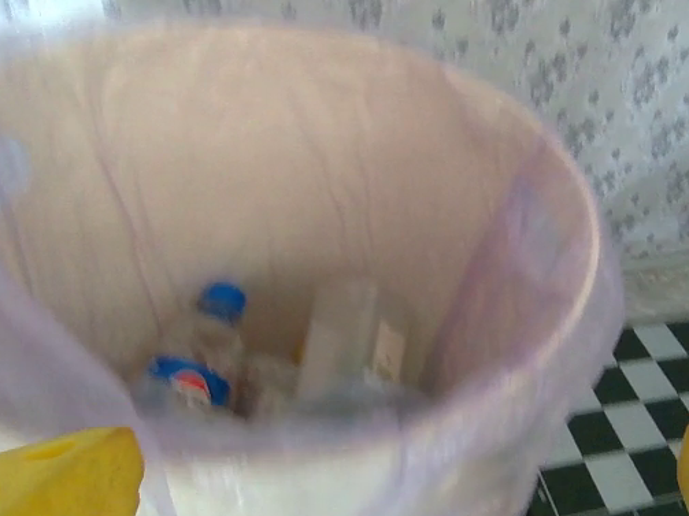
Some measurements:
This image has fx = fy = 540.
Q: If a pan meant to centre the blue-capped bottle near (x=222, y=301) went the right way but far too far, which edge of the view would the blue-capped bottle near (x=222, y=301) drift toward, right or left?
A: right
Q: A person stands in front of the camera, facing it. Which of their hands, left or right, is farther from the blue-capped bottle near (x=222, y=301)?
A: left
